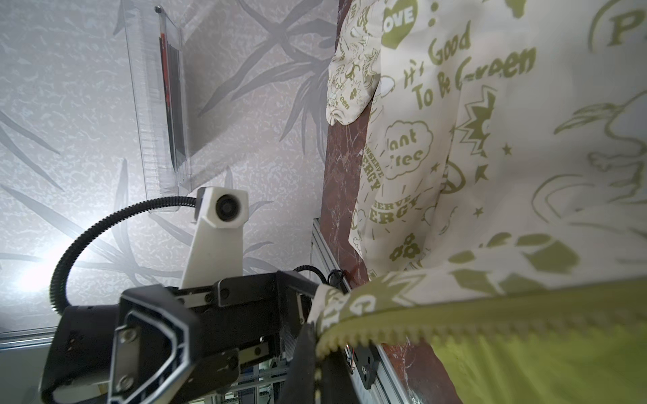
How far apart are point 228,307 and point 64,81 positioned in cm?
60.9

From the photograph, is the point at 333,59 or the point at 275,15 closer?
the point at 333,59

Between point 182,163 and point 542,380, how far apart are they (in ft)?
1.971

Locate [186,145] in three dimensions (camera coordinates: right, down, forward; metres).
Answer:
(-0.308, -0.130, 0.546)

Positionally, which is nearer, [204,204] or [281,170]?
[204,204]

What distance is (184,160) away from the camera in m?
0.519

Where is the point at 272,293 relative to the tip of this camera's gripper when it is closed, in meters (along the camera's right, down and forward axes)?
(-0.036, 0.023, 0.106)

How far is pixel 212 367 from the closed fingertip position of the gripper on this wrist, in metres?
0.101

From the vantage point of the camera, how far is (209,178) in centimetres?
59.2

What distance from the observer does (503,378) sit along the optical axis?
15.5cm

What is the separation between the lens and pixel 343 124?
43.8 cm

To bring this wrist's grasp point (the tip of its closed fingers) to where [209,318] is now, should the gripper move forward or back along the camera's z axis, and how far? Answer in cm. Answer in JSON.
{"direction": "forward", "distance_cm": 7.4}

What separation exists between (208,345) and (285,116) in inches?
20.42

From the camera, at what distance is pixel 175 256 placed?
25.17 inches

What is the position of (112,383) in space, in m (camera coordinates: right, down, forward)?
(-0.104, 0.086, 0.116)

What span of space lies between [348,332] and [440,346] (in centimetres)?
19.6

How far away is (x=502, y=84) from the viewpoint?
4.97 inches

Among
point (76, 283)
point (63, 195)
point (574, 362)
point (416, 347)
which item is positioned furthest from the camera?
point (76, 283)

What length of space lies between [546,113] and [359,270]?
316mm

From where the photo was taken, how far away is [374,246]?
198mm

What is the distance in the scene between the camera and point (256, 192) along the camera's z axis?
634 mm

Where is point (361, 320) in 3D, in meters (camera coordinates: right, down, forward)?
(0.014, 0.034, 0.070)

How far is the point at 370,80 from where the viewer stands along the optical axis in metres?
0.293

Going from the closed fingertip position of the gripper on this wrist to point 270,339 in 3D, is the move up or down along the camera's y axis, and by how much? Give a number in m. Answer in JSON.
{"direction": "down", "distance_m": 0.060}

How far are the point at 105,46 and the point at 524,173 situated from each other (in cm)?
69.5

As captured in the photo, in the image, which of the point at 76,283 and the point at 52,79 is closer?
the point at 52,79

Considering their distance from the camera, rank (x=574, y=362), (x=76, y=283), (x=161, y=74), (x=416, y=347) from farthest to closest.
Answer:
(x=76, y=283) > (x=161, y=74) > (x=416, y=347) > (x=574, y=362)
